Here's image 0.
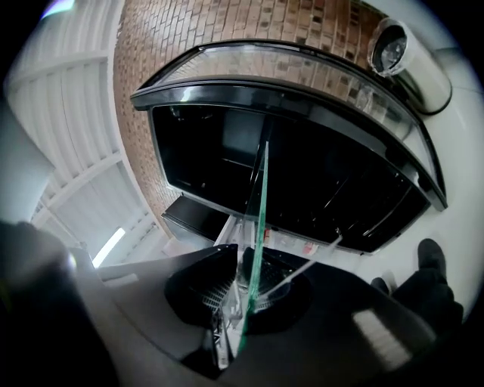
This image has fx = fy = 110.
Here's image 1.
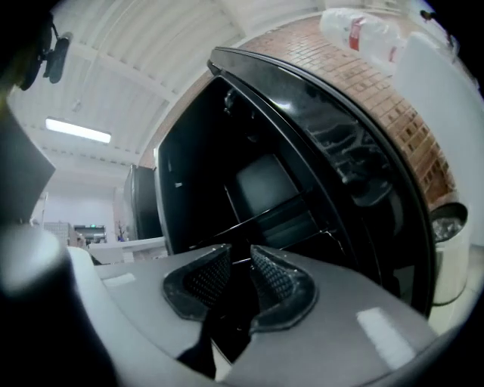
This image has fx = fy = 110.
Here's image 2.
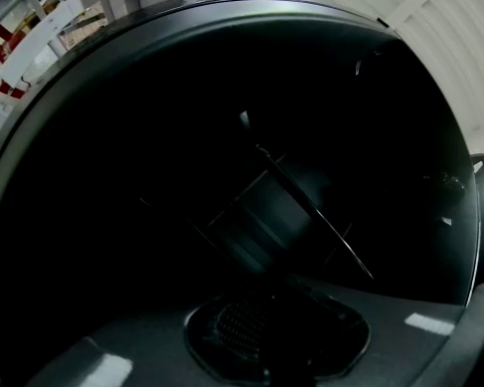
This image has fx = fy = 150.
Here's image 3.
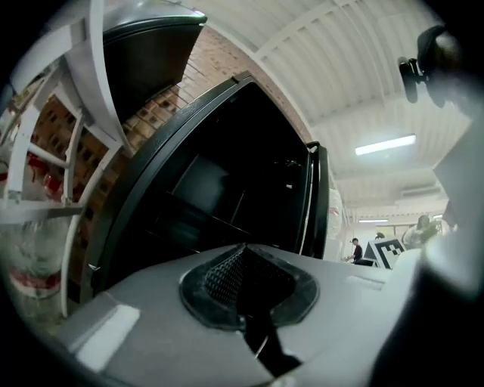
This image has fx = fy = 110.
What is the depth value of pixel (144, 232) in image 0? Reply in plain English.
Pixel (144, 232) in image 0 has a depth from the camera of 2.13 m.
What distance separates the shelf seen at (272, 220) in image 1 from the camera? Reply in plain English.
From the lens, the shelf seen at (272, 220) in image 1 is about 0.43 m away.
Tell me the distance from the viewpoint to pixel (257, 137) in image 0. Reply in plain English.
Pixel (257, 137) in image 0 lies at roughly 0.51 m from the camera.
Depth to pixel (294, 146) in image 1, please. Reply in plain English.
Pixel (294, 146) in image 1 sits 0.12 m from the camera.
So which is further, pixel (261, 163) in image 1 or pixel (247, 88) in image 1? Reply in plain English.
Of pixel (261, 163) in image 1 and pixel (247, 88) in image 1, the more remote from the camera is pixel (261, 163) in image 1.
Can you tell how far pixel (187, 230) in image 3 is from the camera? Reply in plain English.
The camera is separated from pixel (187, 230) in image 3 by 0.39 m.
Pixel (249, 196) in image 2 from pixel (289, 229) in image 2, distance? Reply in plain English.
The distance separating pixel (249, 196) in image 2 and pixel (289, 229) in image 2 is roughly 0.13 m.
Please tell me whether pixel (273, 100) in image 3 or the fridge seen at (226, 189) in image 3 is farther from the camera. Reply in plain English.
Between pixel (273, 100) in image 3 and the fridge seen at (226, 189) in image 3, the more distant from the lens is the fridge seen at (226, 189) in image 3.
